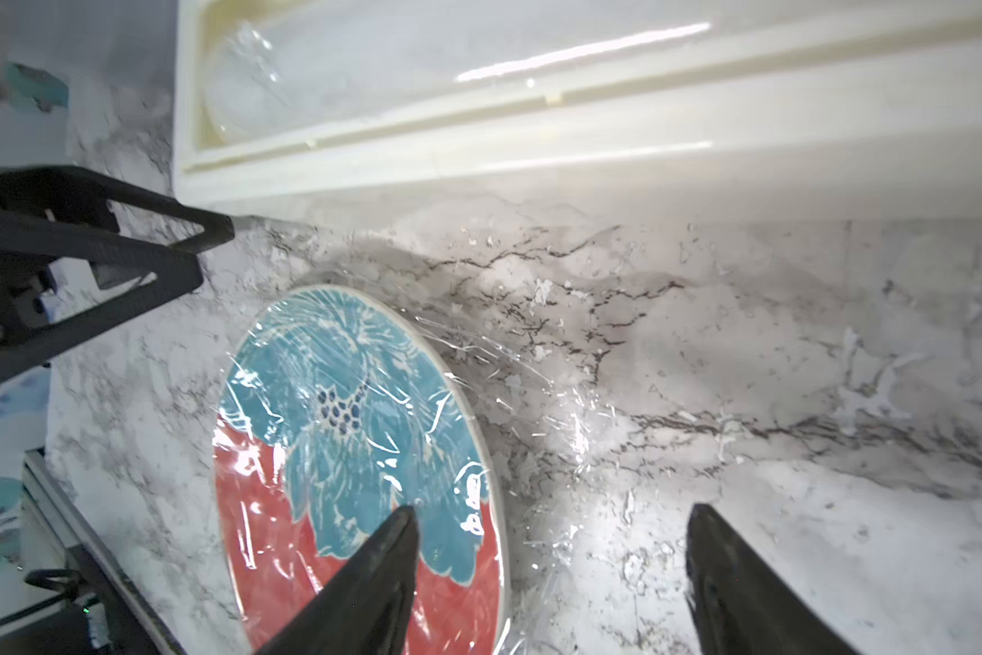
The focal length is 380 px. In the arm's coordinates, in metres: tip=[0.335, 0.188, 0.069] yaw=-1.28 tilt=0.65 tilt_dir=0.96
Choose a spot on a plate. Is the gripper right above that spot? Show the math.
Plate: at (350, 424)
Going straight down, the gripper lands at: (611, 454)
Offset right in the picture ≈ -0.130 m
Offset up in the picture ≈ 0.000 m
Picture right, in the arm's axes = (cos(yaw), sin(yaw)) = (cos(-1.28), sin(-1.28)) = (0.287, -0.958)
Picture up, in the arm's axes = (-sin(yaw), cos(yaw)) = (0.958, 0.287)
Move = offset right · picture right + offset up · picture up = -0.130 · (0.287, -0.958) + 0.000 · (0.958, 0.287) = (-0.037, 0.125) m
Target = tip + move = (0.335, 0.188) + (-0.037, 0.125) = (0.298, 0.313) m
Length of the move = √((-0.037)² + 0.125²) = 0.130 m
Lined up (within 0.02 m)? 0.130 ≥ 0.02, so no
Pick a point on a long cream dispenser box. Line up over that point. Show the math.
Long cream dispenser box: at (583, 126)
Going straight down, the gripper lands at: (611, 454)
Offset right in the picture ≈ 0.015 m (measured parallel to the ground, though from here the point appears left of the landing spot)
Offset up in the picture ≈ 0.086 m
Picture right, in the arm's axes = (cos(yaw), sin(yaw)) = (cos(-1.28), sin(-1.28)) = (0.287, -0.958)
Picture up, in the arm's axes = (-sin(yaw), cos(yaw)) = (0.958, 0.287)
Move = offset right · picture right + offset up · picture up = 0.015 · (0.287, -0.958) + 0.086 · (0.958, 0.287) = (0.087, 0.010) m
Target = tip + move = (0.335, 0.188) + (0.087, 0.010) = (0.422, 0.198) m
Length of the move = √(0.087² + 0.010²) = 0.088 m
Lined up already (within 0.02 m)? 0.088 ≥ 0.02, so no
